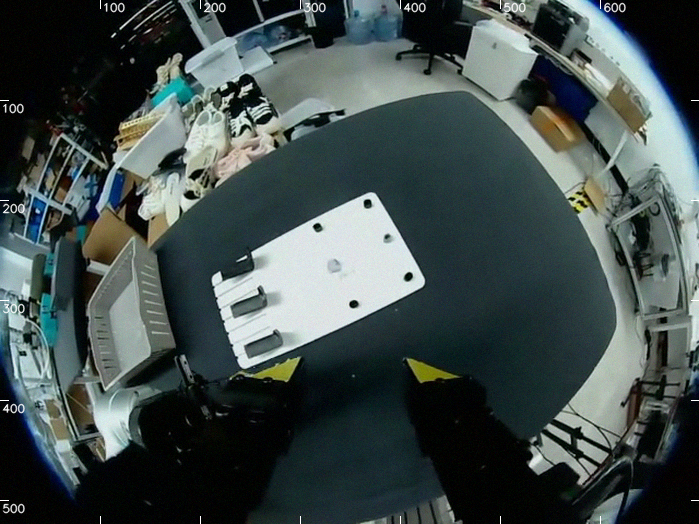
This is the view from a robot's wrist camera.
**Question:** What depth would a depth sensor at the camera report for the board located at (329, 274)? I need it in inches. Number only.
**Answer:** 12.4

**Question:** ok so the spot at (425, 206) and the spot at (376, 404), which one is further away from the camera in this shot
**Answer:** spot at (425, 206)

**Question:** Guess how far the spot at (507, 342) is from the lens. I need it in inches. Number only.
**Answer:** 11.0

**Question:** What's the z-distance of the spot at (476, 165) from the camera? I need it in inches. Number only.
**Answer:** 13.3

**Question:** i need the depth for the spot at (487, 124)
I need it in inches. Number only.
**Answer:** 14.1

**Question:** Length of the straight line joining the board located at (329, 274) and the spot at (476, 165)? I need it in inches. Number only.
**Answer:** 12.6

